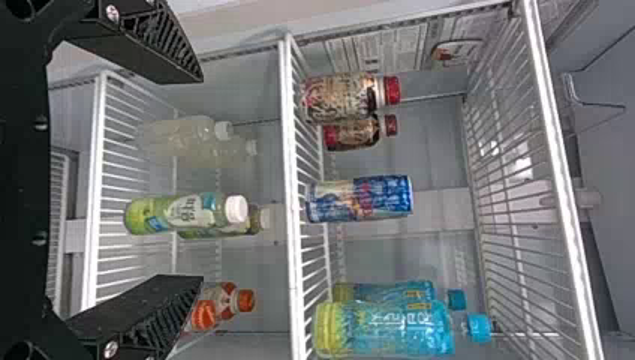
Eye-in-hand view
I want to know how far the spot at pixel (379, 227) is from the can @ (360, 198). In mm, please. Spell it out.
Three hundred five millimetres.
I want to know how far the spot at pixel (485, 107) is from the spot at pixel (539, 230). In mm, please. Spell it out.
Two hundred seventy-nine millimetres.
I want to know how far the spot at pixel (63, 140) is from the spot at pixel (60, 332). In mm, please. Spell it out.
Nine hundred nineteen millimetres.
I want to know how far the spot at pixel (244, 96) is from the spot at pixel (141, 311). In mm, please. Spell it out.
Five hundred thirty-two millimetres.
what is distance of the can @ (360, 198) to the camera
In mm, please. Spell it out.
Three hundred ninety-seven millimetres.
